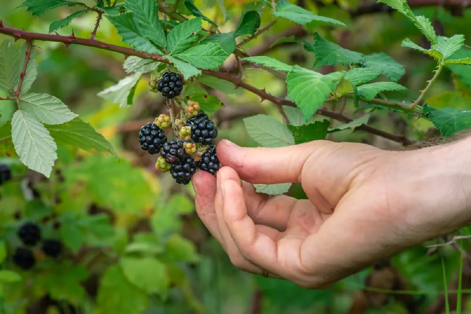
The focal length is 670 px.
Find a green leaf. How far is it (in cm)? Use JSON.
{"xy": [80, 136], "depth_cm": 45.1}
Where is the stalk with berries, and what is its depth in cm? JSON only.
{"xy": [184, 132], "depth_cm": 40.7}
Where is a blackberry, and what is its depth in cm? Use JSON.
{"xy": [152, 138], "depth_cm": 41.3}
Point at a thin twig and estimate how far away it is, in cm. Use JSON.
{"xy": [256, 34], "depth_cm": 43.1}
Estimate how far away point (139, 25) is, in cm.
37.5
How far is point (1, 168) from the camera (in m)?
0.57
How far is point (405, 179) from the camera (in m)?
0.36
